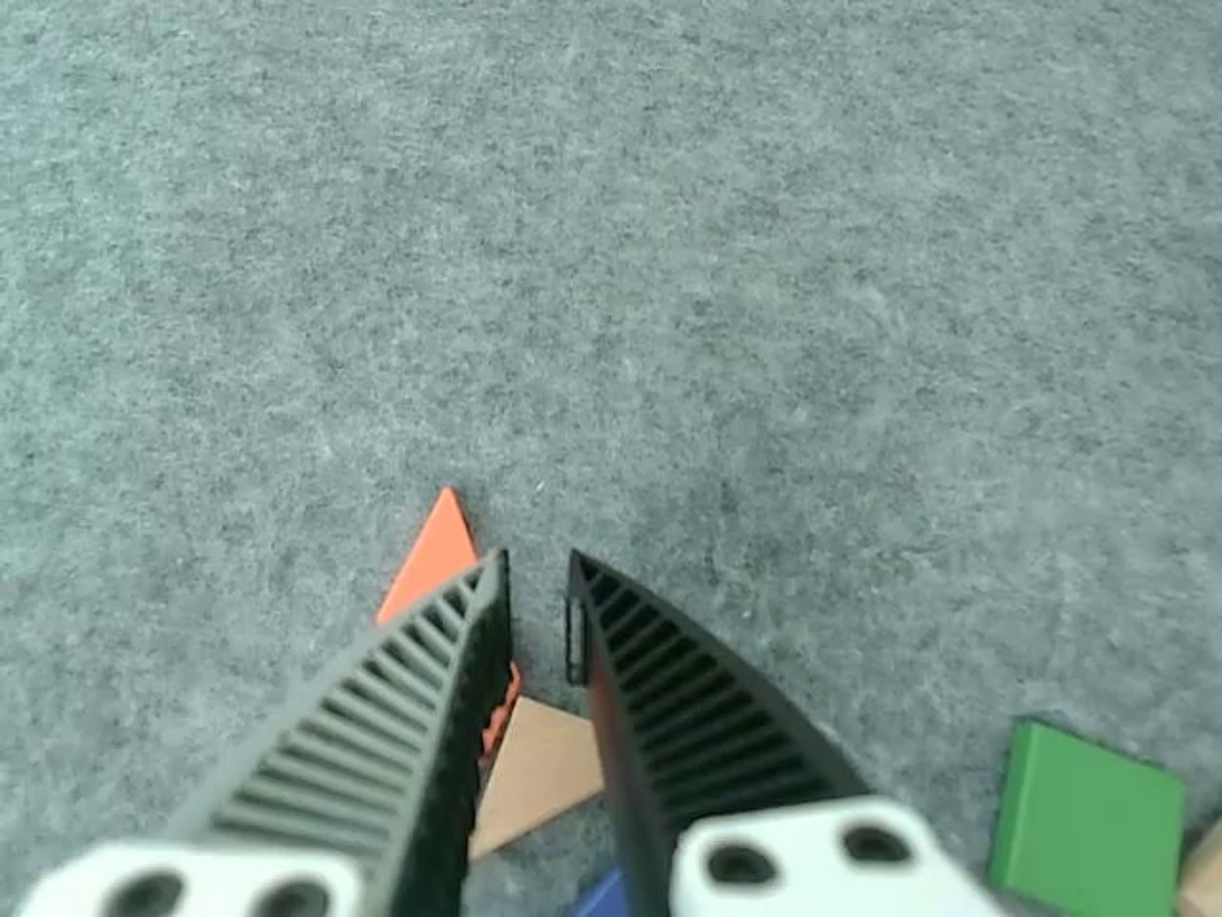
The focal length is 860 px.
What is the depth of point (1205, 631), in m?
0.211
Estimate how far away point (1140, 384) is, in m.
0.238
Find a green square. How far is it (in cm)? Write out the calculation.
Location: (1085, 828)
Edges: (996, 808), (1181, 841)
Apparent size = sqrt((1181 - 996)^2 + (841 - 808)^2) = 188 px
True size ≈ 3.8 cm
Distance from the camera = focal length * true size / apparent size = 860 * 3.8 / 188 = 17.4 cm
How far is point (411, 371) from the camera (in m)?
0.219
